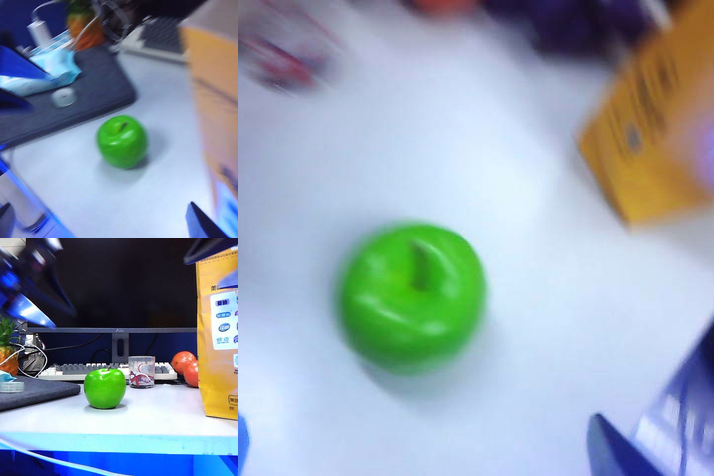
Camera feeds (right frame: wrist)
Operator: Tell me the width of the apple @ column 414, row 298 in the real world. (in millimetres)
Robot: 76
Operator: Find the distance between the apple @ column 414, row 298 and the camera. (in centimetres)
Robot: 21.2
